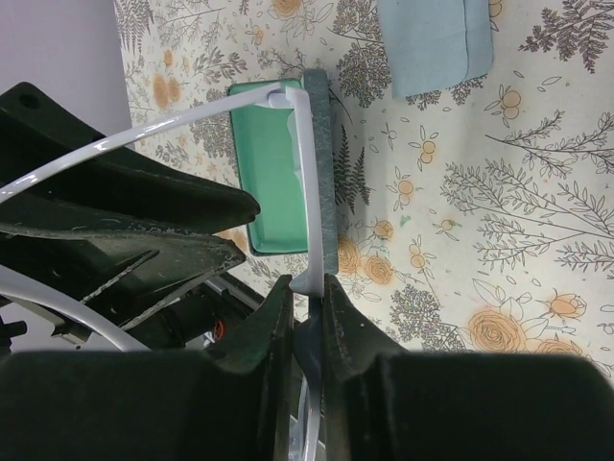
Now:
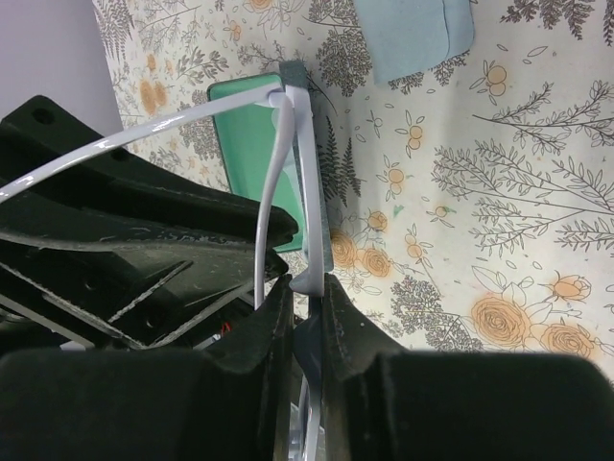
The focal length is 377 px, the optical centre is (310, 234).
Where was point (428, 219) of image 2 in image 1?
[433, 231]
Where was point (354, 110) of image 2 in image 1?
[370, 121]
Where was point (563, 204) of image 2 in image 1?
[565, 225]
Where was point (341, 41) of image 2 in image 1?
[362, 54]
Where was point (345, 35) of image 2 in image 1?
[368, 48]
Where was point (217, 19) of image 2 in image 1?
[240, 22]
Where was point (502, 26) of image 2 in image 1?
[520, 54]
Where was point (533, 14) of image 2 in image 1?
[550, 46]
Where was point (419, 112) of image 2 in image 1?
[434, 128]
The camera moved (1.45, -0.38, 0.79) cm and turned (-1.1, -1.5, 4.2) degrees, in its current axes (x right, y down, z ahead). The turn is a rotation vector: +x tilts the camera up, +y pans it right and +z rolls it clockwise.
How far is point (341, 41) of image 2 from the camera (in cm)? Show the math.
In image 1: (362, 54)
Lens distortion: small
Corrected for the turn = (362, 54) rotated by (1.1, 1.5, -4.2) degrees = (359, 41)
Shift in x = 359 − 341 = 18 px
Pixels from centre = 359 − 310 = 49 px
Depth = (focal length × move right − pixels from centre × move ahead) ÷ shift = (377 × 1.45 − 49 × 0.79) ÷ 18 = (546.65 − 38.71) ÷ 18 = 507.94 ÷ 18 = 28.2 cm
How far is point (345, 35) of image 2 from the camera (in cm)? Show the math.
In image 1: (368, 48)
Lens distortion: small
Corrected for the turn = (368, 48) rotated by (1.1, 1.5, -4.2) degrees = (364, 34)
Shift in x = 364 − 345 = 19 px
Pixels from centre = 364 − 310 = 54 px
Depth = (focal length × move right − pixels from centre × move ahead) ÷ shift = (377 × 1.45 − 54 × 0.79) ÷ 19 = (546.65 − 42.66) ÷ 19 = 503.99 ÷ 19 = 26.5 cm
